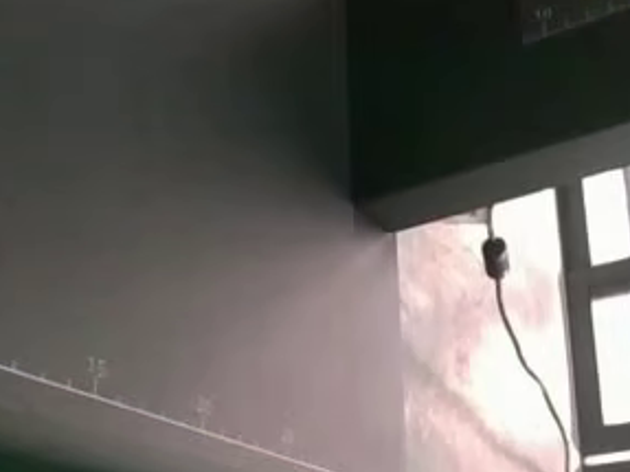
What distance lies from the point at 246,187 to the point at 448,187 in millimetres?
102

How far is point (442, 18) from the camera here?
17.54 inches

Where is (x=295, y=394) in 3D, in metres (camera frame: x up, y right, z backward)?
(-0.061, -0.007, -0.359)

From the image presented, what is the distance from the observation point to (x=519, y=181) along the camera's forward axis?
0.417 meters

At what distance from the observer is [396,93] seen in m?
0.446

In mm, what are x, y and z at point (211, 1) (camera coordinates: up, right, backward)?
(89, -39, -378)

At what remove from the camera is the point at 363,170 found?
442 millimetres

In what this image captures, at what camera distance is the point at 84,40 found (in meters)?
0.308

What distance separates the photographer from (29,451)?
0.826 feet

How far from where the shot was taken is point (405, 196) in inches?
16.98

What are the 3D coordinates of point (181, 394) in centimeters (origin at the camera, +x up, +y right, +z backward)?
(-5.1, -4.3, -30.2)

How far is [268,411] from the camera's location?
0.341 metres

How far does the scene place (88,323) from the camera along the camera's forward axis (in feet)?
0.908
